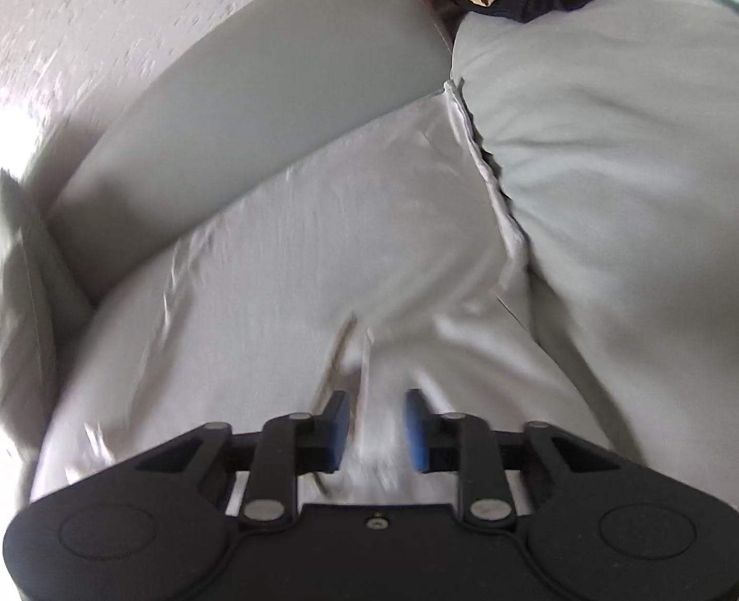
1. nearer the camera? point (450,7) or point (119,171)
point (450,7)
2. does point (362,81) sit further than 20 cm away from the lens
yes
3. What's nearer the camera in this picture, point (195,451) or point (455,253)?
point (195,451)
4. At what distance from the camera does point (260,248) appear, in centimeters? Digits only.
39.2
